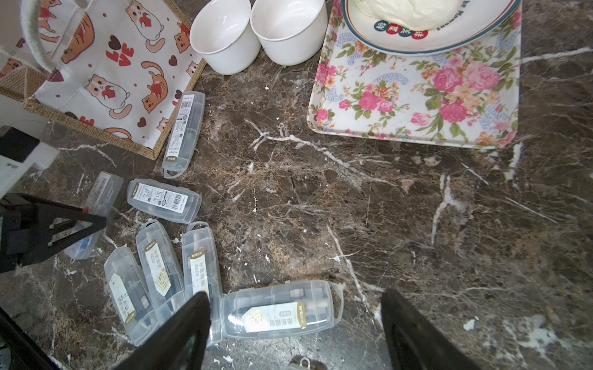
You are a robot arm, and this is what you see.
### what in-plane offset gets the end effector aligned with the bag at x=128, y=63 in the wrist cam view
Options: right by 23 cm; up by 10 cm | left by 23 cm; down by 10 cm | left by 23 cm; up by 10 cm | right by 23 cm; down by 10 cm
left by 23 cm; up by 10 cm

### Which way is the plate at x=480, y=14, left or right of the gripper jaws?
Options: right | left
right

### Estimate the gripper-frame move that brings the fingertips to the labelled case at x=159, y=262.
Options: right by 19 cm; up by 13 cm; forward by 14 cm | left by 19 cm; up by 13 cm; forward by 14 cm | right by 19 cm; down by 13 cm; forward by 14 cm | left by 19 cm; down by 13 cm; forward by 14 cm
left by 19 cm; down by 13 cm; forward by 14 cm

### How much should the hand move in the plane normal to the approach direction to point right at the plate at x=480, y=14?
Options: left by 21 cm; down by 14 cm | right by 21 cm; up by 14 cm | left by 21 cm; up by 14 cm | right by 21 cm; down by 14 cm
right by 21 cm; up by 14 cm

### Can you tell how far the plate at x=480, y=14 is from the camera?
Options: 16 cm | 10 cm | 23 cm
23 cm

